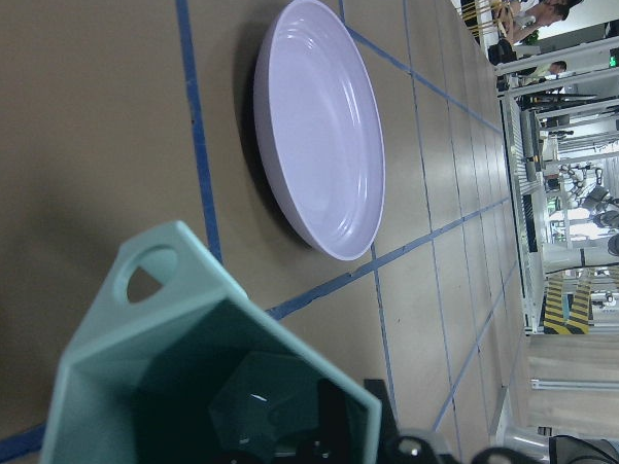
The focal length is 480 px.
the point at (375,204) range from camera:
441 mm
viewer distance to the point at (457,241):
868 mm
range to the point at (364,152):
452 mm
measured distance the point at (379,383) to the point at (364,152):
314 mm
the point at (414,154) camera distance:
660 mm
distant one of the point at (390,445), the point at (321,207):
The point at (321,207)
the point at (379,383) distance from viewpoint:
167 mm
